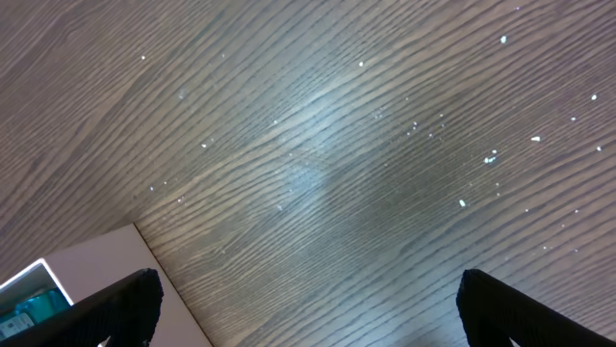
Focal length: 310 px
**State the distance between the gripper fingertips and the bottle at 41,306. In inches, please. Round it.**
15in

